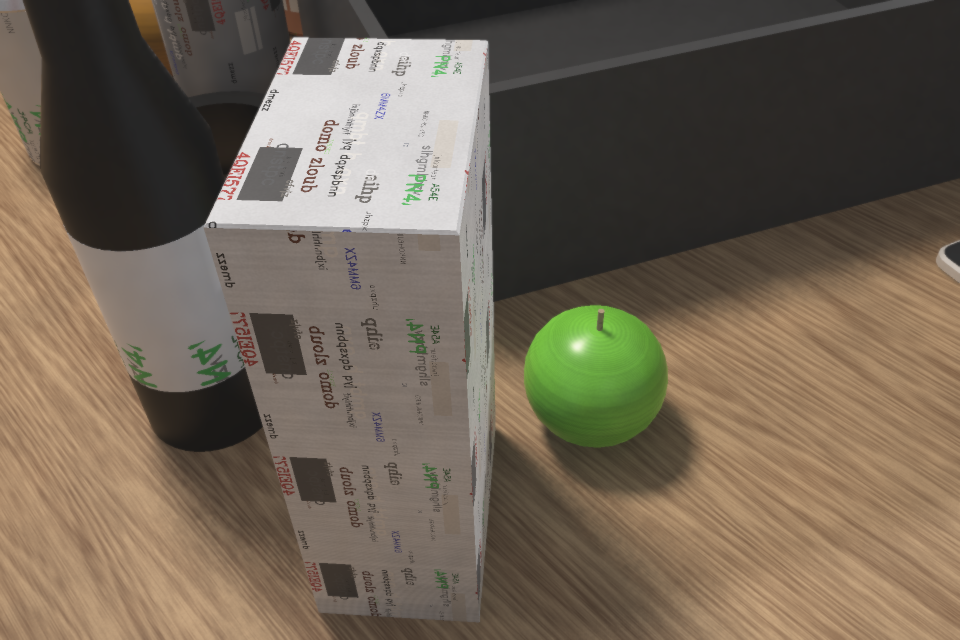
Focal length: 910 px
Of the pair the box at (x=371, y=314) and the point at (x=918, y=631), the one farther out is the point at (x=918, y=631).
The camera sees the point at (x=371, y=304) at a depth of 22.9 cm.
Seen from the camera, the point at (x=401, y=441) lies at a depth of 26.7 cm.
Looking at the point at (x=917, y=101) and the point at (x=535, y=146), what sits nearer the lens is the point at (x=535, y=146).
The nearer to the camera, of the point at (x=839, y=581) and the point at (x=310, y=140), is the point at (x=310, y=140).
